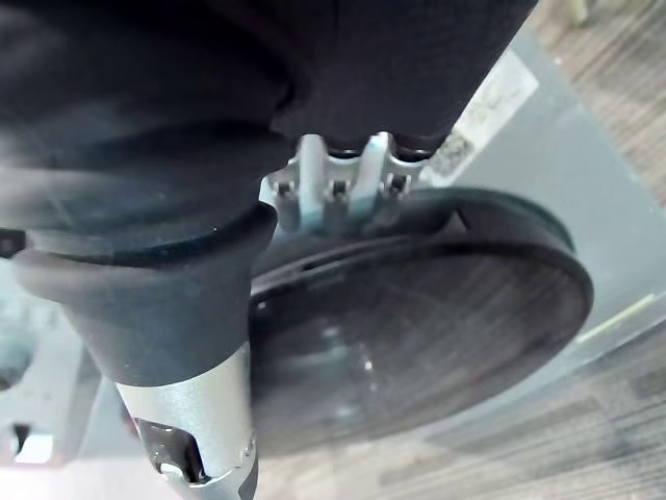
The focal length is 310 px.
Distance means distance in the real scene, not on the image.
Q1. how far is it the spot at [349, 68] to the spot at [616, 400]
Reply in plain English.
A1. Close to 67.4 centimeters.

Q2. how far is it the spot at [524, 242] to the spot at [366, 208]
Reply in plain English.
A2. Close to 8.1 centimeters.

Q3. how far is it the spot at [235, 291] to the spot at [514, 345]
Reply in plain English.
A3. Close to 23.6 centimeters.

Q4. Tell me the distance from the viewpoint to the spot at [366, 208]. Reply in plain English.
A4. The spot at [366, 208] sits about 13.6 centimeters away.

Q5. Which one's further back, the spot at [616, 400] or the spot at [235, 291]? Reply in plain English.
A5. The spot at [616, 400] is farther.

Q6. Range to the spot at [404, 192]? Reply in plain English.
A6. 13.1 centimeters from the camera.

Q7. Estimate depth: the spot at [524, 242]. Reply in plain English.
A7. 15.2 centimeters.

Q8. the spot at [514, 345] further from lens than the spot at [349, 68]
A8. yes

